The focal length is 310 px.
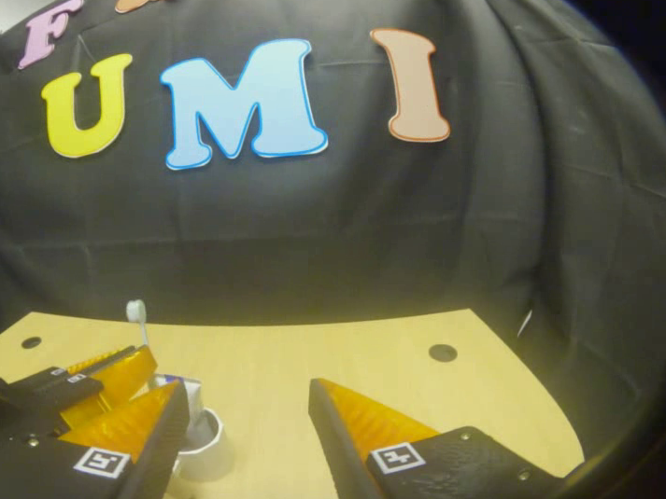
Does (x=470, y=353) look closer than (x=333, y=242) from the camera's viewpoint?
Yes

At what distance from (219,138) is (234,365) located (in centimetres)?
49.5

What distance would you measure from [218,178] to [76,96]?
534 millimetres

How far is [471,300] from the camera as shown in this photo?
693 mm

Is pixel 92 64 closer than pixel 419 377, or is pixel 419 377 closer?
pixel 419 377

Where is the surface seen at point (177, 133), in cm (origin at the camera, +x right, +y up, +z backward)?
(-31.7, 29.2, -53.9)

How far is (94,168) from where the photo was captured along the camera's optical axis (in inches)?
20.82

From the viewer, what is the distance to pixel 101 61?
460mm

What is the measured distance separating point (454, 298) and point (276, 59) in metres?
0.725

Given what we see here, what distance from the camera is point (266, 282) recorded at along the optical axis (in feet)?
2.031

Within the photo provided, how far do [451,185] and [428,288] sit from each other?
0.872ft

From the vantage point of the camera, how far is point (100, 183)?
540mm

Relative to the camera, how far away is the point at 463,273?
2.202 ft

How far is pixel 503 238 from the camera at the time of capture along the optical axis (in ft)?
2.107

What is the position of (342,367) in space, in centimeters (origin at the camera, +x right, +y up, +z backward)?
(2.4, -20.6, -43.5)

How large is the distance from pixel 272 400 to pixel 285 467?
0.122m

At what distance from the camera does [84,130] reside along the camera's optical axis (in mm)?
506

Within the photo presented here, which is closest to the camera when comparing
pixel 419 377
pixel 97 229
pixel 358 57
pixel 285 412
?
pixel 285 412

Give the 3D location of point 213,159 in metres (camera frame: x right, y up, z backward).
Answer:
(-0.237, 0.214, -0.557)

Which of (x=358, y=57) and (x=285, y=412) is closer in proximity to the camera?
(x=285, y=412)

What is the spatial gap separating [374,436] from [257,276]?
555 millimetres

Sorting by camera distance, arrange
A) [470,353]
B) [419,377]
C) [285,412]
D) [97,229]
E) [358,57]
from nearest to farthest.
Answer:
[285,412] → [419,377] → [470,353] → [358,57] → [97,229]

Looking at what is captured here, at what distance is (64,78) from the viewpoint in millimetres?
444
